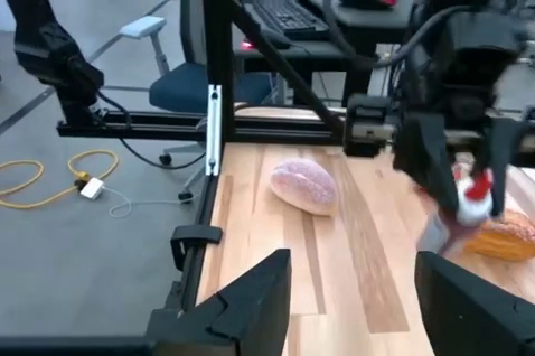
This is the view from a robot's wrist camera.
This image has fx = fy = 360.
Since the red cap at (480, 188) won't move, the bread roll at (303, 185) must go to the right in the image to meet it.
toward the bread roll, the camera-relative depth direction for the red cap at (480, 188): farther
